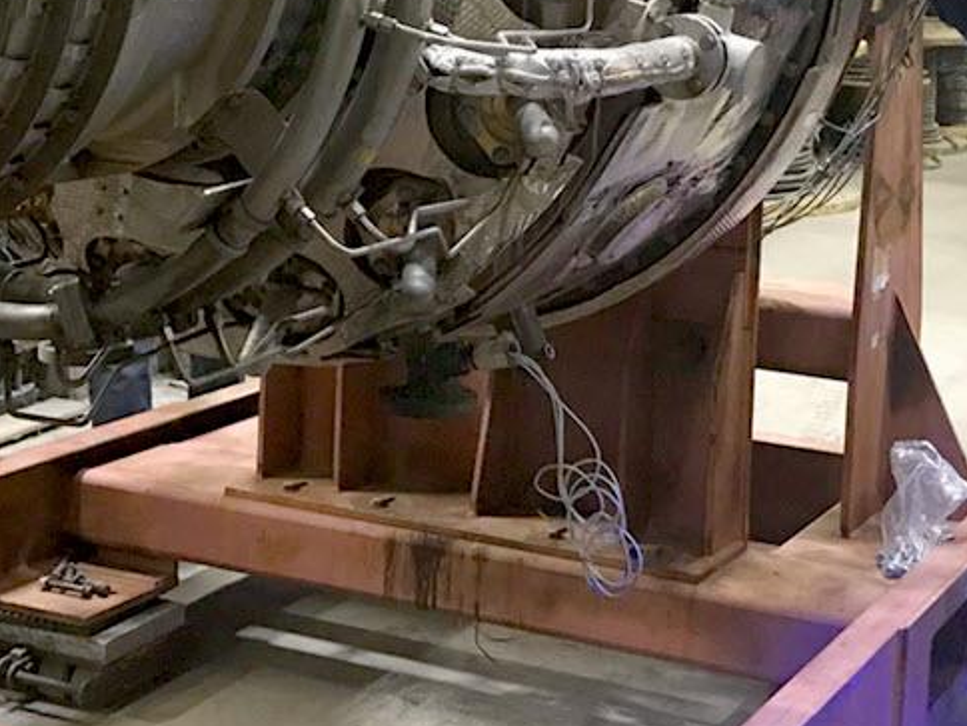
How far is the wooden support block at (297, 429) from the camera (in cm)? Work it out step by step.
Edge pixels: (297, 363), (297, 480)
Actual size ≈ 22.1 cm
Size in the image = 480 − 363 = 117 px
Focal length ≈ 1970 px
Distance = focal length × actual size / size in the image = 1970 × 22.1 / 117 = 372.1 cm
